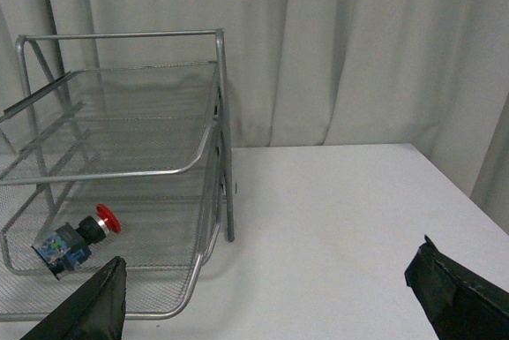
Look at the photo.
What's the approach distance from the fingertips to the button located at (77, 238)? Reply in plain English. The forward offset of the button located at (77, 238) from the gripper's fingertips along the gripper's pointing direction is 192 mm.
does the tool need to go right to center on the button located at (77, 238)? no
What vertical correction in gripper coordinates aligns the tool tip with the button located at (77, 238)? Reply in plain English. The up/down move of the end effector in its own frame that lines it up with the button located at (77, 238) is 153 mm down.
